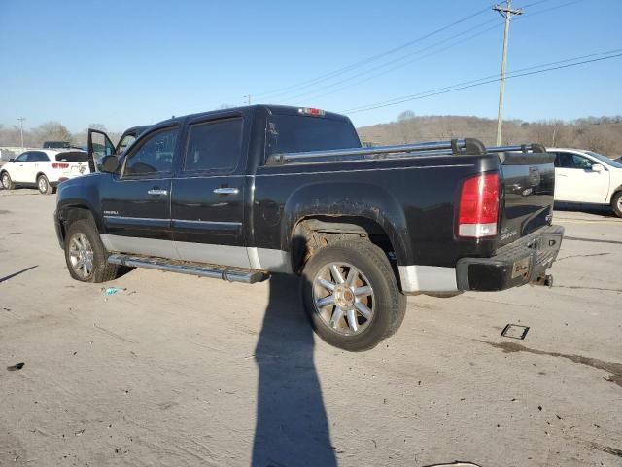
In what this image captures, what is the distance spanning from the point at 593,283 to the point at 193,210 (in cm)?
465

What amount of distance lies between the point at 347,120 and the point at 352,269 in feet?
8.26

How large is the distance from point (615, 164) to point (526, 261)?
34.2 ft

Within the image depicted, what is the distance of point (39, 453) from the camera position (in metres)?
2.67

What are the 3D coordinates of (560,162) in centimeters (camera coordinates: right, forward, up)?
(649, 1262, 184)

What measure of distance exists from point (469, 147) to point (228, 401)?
2363mm

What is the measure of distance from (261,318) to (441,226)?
2.18 meters

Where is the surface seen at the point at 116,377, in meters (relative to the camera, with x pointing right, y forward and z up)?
(-1.44, 3.58, -1.06)

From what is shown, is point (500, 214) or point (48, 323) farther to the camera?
point (48, 323)

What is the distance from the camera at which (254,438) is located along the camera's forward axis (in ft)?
9.11

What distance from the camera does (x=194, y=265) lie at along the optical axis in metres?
5.18

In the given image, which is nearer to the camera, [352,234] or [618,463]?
[618,463]

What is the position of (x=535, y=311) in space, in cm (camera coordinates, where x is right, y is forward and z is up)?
(221, 479, -77)

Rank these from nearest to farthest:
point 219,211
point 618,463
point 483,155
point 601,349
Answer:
point 618,463 → point 483,155 → point 601,349 → point 219,211

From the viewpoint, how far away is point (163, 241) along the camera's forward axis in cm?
530

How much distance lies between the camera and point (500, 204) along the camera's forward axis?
10.6 feet

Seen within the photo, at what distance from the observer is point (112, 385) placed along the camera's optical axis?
11.3ft

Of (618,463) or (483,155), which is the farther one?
(483,155)

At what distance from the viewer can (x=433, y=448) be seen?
104 inches

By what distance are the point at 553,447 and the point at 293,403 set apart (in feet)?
5.00

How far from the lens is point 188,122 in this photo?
16.8ft

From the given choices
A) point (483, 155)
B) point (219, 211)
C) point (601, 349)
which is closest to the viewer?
point (483, 155)

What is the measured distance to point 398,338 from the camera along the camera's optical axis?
420 centimetres
